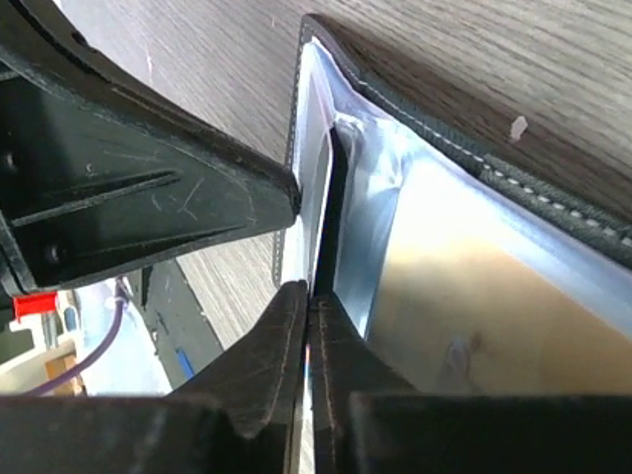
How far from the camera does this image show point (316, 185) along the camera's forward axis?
16.6 cm

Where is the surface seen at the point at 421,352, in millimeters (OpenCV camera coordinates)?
(25, 27, 140)

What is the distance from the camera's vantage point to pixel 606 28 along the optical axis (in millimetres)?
100

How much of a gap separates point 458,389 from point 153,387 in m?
0.381

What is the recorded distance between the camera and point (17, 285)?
173mm

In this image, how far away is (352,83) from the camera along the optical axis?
0.494 feet

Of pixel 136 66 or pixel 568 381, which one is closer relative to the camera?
pixel 568 381

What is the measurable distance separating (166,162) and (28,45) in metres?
0.046

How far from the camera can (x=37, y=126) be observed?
0.536 feet

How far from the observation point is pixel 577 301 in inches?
4.20

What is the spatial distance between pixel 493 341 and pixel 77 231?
12.4 cm

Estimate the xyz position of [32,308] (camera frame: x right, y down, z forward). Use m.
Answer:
(-0.505, 0.127, 1.068)

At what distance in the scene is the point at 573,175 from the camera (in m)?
0.110

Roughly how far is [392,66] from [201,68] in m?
0.146

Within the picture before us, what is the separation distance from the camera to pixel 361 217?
0.493 ft

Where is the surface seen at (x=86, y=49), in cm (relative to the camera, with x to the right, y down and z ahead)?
(-6.8, -5.6, 17.6)

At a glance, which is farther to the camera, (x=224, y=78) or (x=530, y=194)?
(x=224, y=78)

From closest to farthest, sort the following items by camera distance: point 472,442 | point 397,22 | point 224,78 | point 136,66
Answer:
point 472,442 → point 397,22 → point 224,78 → point 136,66

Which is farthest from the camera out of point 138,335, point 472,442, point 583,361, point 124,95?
point 138,335

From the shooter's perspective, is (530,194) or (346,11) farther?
(346,11)

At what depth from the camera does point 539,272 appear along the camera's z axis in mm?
112

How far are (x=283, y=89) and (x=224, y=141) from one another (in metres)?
0.040
